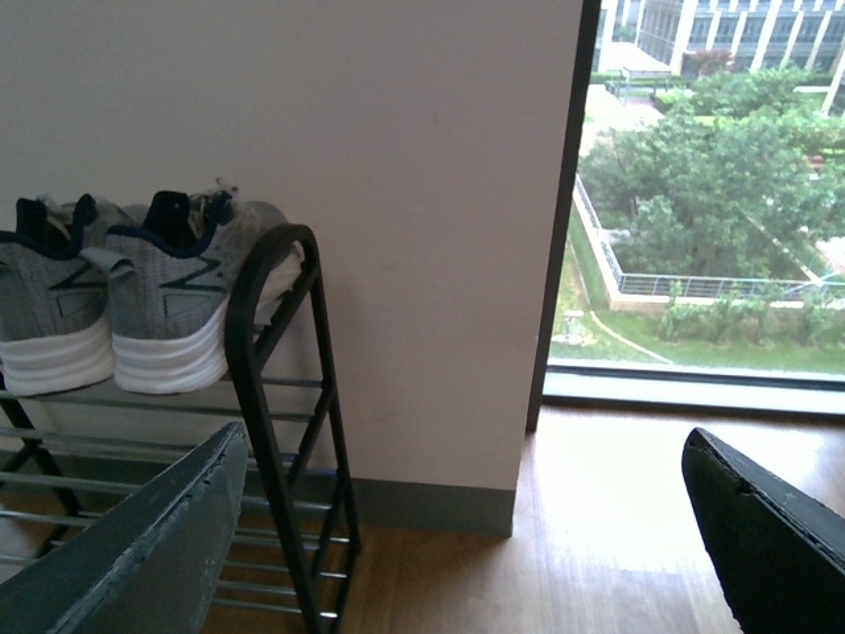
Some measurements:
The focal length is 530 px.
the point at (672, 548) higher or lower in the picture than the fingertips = lower
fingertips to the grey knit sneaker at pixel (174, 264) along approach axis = 9.8 inches
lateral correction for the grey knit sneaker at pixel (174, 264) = left
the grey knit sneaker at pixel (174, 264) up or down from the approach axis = down
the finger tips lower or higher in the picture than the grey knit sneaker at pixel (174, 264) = lower
